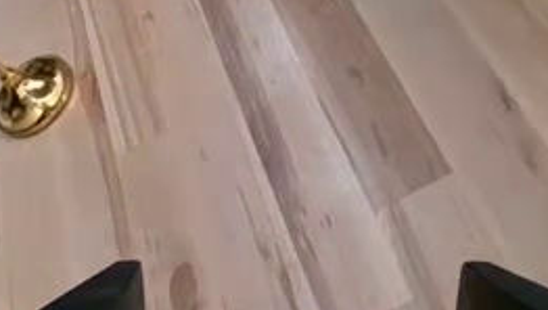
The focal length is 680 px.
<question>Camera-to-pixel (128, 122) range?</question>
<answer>17.3 in, roughly.</answer>
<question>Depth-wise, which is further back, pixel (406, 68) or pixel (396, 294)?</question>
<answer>The more distant is pixel (406, 68).</answer>
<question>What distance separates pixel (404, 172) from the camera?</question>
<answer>13.6 in, roughly.</answer>
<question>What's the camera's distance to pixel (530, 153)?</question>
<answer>Looks like 12.8 in.</answer>
